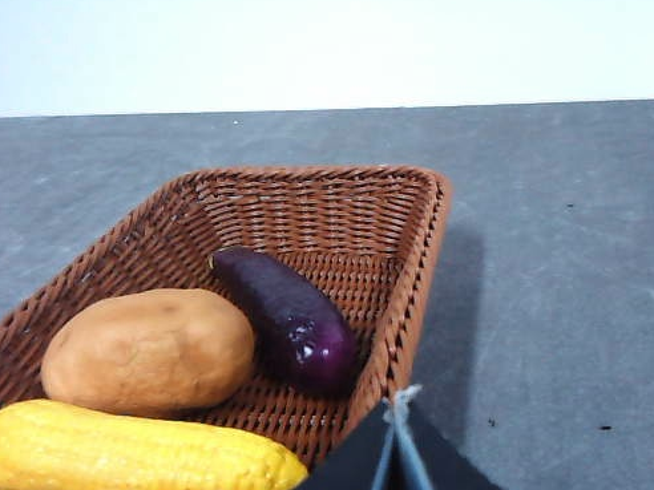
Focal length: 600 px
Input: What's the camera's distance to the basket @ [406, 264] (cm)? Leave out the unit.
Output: 31.0
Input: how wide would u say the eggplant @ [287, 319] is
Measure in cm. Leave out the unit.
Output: 3.8
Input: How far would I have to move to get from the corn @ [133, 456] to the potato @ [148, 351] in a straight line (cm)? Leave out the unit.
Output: 4.8
